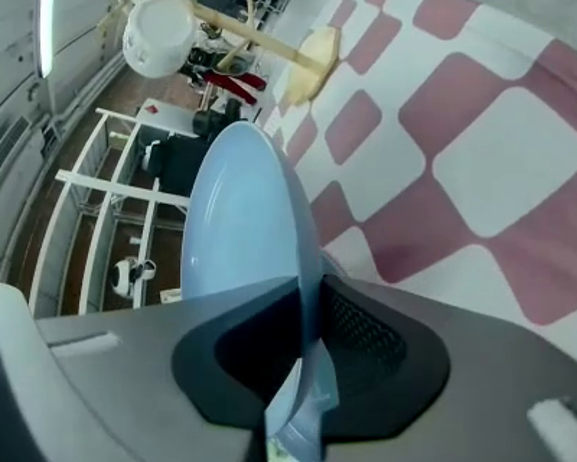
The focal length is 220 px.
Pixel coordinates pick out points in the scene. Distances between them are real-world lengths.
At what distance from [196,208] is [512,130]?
0.870 ft

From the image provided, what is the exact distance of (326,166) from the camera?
0.260 meters

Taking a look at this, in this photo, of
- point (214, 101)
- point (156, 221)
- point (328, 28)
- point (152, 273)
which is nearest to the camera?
point (328, 28)

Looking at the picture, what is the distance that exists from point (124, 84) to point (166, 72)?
449.9 centimetres

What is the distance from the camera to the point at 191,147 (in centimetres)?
201.1

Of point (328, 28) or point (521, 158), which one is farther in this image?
point (328, 28)

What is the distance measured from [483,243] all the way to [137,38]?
392 mm

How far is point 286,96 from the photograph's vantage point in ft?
1.263

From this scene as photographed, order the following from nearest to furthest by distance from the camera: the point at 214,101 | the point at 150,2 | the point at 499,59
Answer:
the point at 499,59 → the point at 150,2 → the point at 214,101

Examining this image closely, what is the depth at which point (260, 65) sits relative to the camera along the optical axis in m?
2.996

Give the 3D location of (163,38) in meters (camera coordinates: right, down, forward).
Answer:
(-0.163, -0.217, 0.183)

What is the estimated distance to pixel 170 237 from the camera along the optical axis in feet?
8.282

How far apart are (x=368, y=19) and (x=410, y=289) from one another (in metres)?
0.328

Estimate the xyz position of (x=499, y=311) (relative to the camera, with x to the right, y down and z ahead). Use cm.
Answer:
(12.4, 5.9, 10.0)

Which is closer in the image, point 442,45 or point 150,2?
point 442,45

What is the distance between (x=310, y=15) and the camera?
5.555 feet

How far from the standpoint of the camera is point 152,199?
1965mm

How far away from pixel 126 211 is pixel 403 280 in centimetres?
291.6

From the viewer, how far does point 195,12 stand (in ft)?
0.650

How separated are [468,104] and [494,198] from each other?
2.90 inches

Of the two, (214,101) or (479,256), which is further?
(214,101)

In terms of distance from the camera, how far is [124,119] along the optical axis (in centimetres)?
210.1

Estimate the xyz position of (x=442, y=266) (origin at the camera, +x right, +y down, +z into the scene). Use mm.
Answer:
(107, 31, 136)
